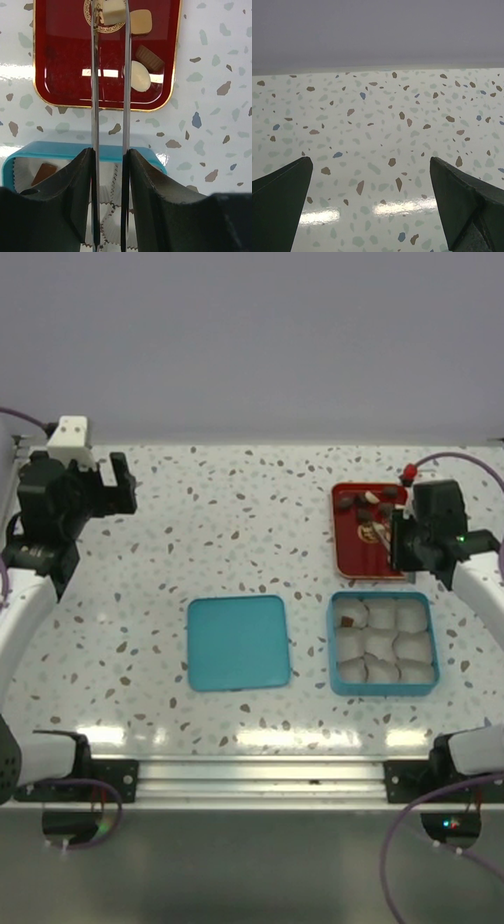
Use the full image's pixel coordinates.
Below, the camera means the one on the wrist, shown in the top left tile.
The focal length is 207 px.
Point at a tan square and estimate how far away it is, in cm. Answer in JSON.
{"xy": [140, 21], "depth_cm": 24.1}
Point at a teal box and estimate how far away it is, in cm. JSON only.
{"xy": [71, 151], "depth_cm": 24.0}
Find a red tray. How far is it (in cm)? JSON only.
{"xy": [61, 63], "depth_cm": 25.9}
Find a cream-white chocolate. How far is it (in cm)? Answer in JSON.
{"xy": [111, 11], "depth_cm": 23.5}
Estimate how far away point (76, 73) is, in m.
0.261
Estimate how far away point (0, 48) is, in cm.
25.9
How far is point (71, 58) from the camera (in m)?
0.259
